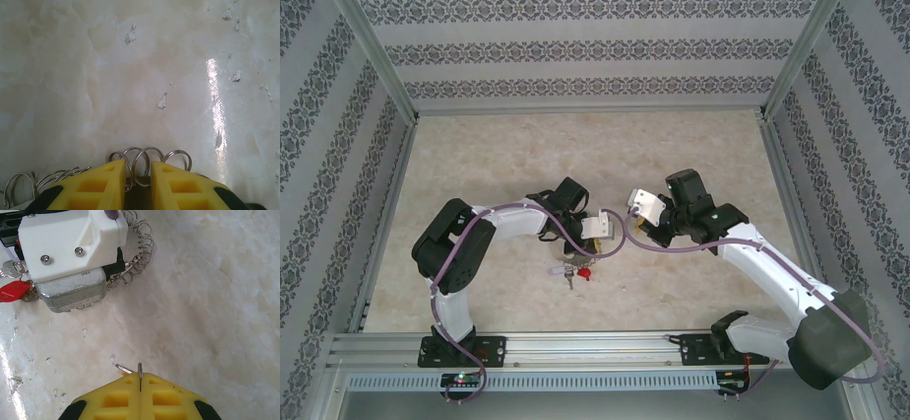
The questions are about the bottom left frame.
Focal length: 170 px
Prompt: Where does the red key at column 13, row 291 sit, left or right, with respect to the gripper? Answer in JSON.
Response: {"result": "left"}

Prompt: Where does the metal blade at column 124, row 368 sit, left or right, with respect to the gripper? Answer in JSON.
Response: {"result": "left"}

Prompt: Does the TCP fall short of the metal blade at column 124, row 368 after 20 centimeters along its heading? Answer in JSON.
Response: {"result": false}

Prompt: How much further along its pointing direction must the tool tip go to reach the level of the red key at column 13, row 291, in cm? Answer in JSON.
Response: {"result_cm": 12.4}

